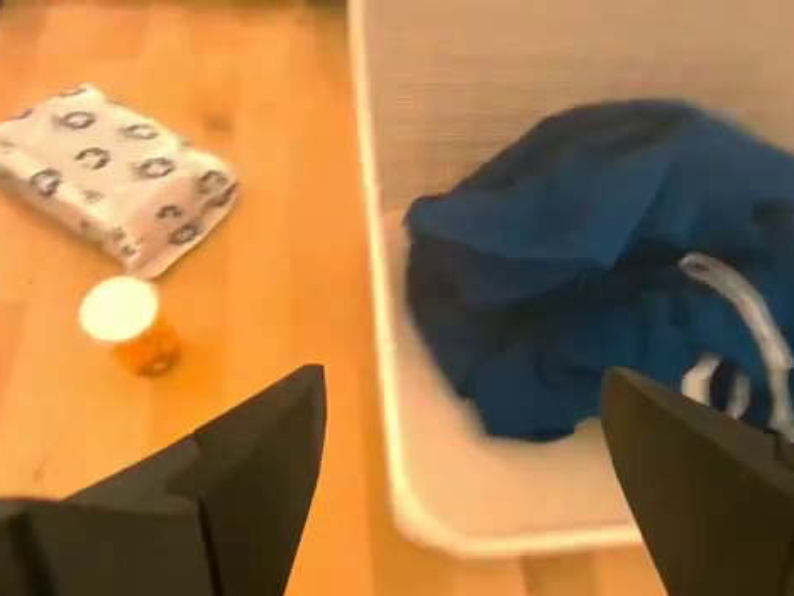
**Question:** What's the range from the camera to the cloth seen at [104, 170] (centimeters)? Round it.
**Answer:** 39 cm, roughly.

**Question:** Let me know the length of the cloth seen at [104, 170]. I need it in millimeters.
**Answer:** Approximately 160 mm.

